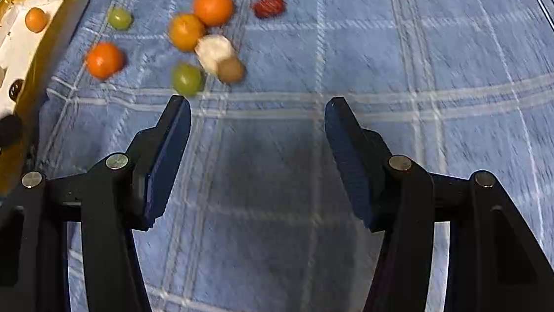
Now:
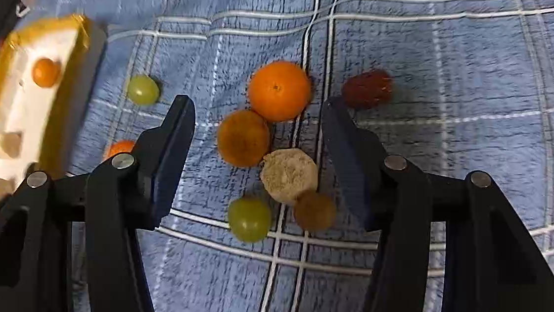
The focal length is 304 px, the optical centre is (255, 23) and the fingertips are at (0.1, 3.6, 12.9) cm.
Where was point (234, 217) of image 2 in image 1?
[176, 76]
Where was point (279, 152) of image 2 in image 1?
[208, 37]
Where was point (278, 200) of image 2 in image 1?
[206, 67]
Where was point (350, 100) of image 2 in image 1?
[258, 12]
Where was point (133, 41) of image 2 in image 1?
out of view
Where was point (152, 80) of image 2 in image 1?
[127, 13]
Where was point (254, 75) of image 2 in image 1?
out of view
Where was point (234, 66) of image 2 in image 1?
[186, 1]
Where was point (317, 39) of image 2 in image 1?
out of view
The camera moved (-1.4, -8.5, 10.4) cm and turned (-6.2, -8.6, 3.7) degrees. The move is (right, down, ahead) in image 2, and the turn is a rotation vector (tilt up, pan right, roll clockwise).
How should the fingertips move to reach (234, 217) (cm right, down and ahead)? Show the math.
Match in image 1: (176, 76)
Lens distortion: too large to triangulate
Depth ~ 13.6 cm
Right of the camera ~ -1.1 cm
Down from the camera ~ 10.2 cm
From the fingertips = (right, down, depth) - fingertips = (-1.1, 10.2, 13.6) - (0.1, 3.6, 12.9) = (-1.2, 6.6, 0.7) cm
Between the fingers? no
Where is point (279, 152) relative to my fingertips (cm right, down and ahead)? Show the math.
Match in image 1: (208, 37)
Lens distortion: small
Without the rotation = (208, 37) rotated by (6.2, 8.6, -3.7) degrees = (254, 6)
Disparity in y = 6 - 152 = -146 px
Pixels from centre = 6 - 23 = -17 px
Depth = (focal length * move down - pixels from centre * move ahead) / disparity = (304 * (-8.5) - (-17) * 10.4) / (-146) = (-2584 - (-176.8)) / (-146) = -2407.2 / (-146) = 16.5 cm
Right of the camera ~ 1.3 cm
Down from the camera ~ 7.5 cm
From the fingertips = (right, down, depth) - fingertips = (1.3, 7.5, 16.5) - (0.1, 3.6, 12.9) = (1.2, 3.9, 3.6) cm
Between the fingers? no
